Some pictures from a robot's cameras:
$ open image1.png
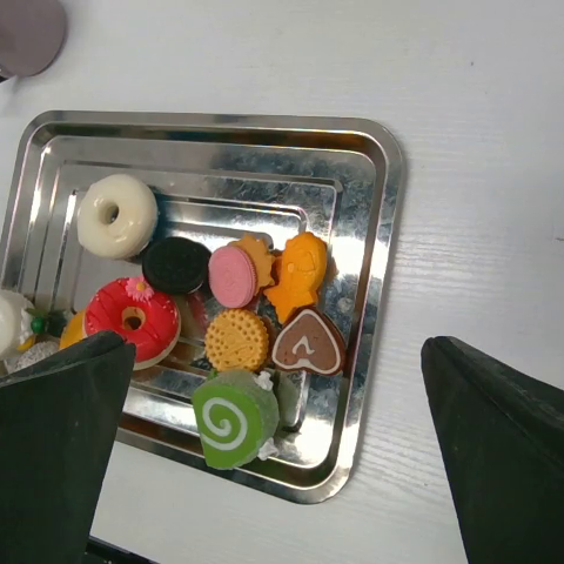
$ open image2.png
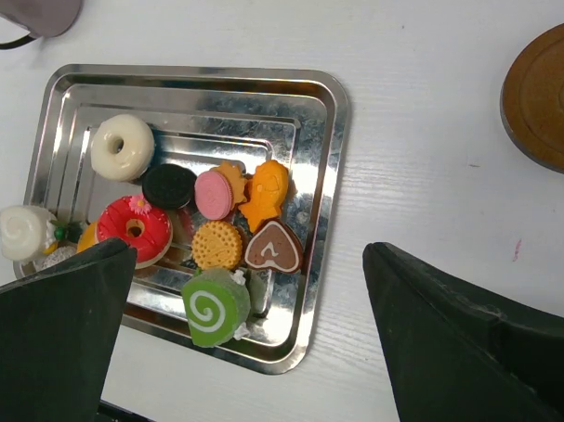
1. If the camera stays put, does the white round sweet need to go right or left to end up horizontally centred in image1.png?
right
